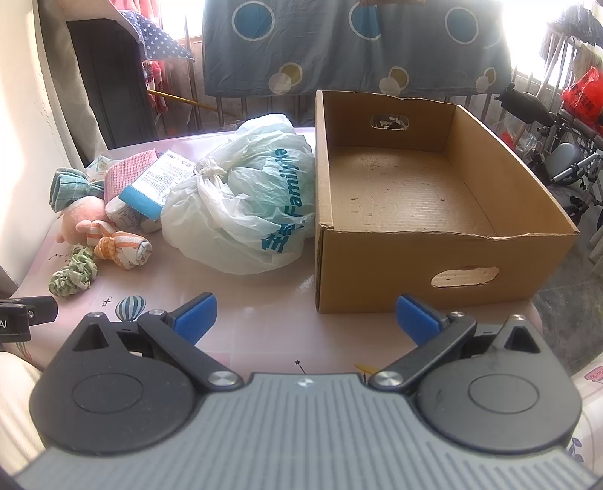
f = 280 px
1. Between the spot at pixel (465, 205) and the spot at pixel (440, 293), what's closest to the camera? Use a full sentence.
Of the spot at pixel (465, 205) and the spot at pixel (440, 293), the lower depth value goes to the spot at pixel (440, 293).
2. Checking: how far is the spot at pixel (484, 55) from my camera right now (inches)? Use a full sentence.
Seen from the camera, the spot at pixel (484, 55) lies at a depth of 44.1 inches.
3. What is the depth value of the spot at pixel (182, 293) (inches)? Tell me briefly.
The spot at pixel (182, 293) sits 11.5 inches from the camera.
